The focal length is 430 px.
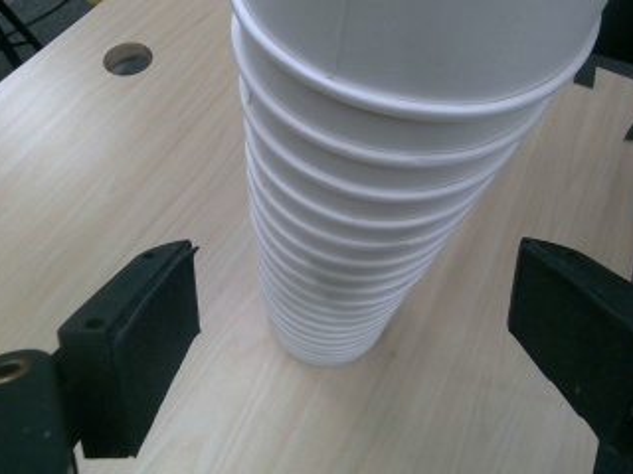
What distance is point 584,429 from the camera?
29.9 cm

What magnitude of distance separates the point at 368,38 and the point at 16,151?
1.348 feet

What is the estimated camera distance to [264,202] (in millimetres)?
149

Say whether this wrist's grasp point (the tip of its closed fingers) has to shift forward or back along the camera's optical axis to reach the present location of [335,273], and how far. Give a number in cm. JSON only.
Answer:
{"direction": "forward", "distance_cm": 4.5}

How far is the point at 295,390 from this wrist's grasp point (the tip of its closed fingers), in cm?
21.5

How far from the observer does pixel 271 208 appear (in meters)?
0.145

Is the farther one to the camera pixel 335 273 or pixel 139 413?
pixel 335 273

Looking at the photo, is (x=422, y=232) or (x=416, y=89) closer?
(x=416, y=89)

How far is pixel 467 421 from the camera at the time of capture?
29.8 centimetres

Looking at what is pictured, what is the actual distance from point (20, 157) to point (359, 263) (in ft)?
1.207

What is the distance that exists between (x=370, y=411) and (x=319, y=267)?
18.2 centimetres

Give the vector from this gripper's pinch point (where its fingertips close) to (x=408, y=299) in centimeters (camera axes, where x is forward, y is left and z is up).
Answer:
(22.4, -6.3, -4.2)

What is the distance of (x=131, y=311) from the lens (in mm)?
70

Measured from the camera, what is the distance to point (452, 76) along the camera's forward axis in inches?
3.22

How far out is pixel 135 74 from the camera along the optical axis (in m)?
0.438

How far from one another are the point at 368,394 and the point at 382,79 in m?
0.262

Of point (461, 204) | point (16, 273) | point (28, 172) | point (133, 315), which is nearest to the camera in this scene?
point (133, 315)

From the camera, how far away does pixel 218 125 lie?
404 millimetres

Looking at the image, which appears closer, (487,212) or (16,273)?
(16,273)

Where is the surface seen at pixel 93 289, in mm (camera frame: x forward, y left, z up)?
(325, 171, -40)

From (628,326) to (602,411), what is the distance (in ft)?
0.055

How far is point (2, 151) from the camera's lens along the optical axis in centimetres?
37.7

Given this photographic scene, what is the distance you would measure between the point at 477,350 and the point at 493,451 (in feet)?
0.222

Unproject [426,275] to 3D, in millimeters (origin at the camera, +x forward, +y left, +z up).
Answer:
(345, -88, -31)

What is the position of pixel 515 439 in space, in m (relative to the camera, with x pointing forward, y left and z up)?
(0.294, -0.137, -0.139)

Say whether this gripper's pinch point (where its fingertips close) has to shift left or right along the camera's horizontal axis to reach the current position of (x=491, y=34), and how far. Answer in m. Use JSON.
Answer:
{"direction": "right", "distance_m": 0.022}

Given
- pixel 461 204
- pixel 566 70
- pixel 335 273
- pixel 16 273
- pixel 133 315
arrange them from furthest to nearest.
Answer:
pixel 16 273 > pixel 335 273 > pixel 461 204 > pixel 566 70 > pixel 133 315
